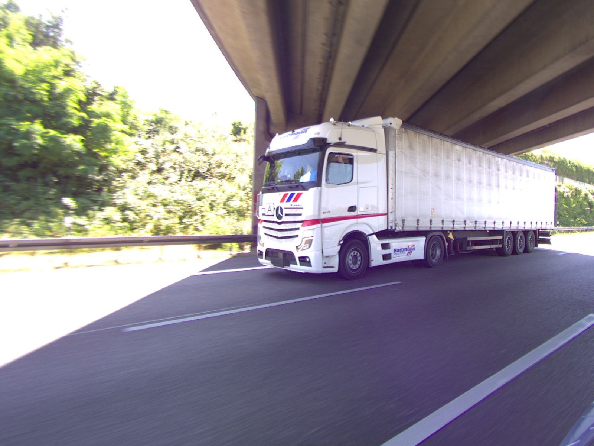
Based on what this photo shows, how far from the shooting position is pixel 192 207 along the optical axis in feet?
58.8

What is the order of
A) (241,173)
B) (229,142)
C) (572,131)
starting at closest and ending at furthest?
(572,131)
(241,173)
(229,142)

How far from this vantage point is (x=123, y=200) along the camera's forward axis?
15.6 metres

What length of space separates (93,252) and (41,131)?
569 cm

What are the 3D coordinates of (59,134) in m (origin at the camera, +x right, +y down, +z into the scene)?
(-9.12, -3.26, 14.46)

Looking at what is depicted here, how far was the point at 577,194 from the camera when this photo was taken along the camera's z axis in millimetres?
53471

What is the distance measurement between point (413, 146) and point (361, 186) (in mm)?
2477

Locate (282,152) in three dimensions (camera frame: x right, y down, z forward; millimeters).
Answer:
(-386, -1866, 10119)

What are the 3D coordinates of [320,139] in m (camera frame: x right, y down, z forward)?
(0.56, -1.92, 8.78)

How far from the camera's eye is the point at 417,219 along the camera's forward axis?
10382 mm

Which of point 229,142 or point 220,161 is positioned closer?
point 220,161

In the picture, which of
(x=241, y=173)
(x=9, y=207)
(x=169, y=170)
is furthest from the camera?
(x=241, y=173)

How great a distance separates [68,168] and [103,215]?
296 centimetres

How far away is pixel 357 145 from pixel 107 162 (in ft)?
45.1

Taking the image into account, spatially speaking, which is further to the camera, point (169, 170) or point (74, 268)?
point (169, 170)

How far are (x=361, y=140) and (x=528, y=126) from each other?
9.83m

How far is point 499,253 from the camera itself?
15.1 meters

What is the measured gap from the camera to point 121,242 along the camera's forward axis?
38.1ft

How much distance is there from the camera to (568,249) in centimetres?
1738

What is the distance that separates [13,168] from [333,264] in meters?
14.9

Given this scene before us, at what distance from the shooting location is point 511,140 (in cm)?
1982

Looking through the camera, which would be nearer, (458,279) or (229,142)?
(458,279)

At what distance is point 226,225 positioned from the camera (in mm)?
16240
